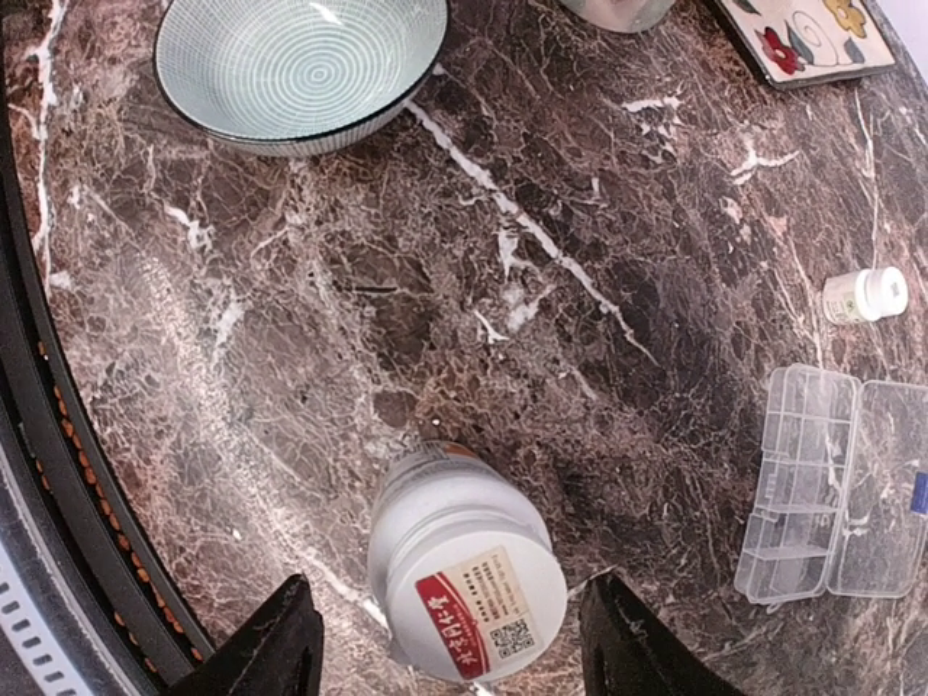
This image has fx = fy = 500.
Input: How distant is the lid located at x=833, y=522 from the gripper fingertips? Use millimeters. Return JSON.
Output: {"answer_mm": 275}
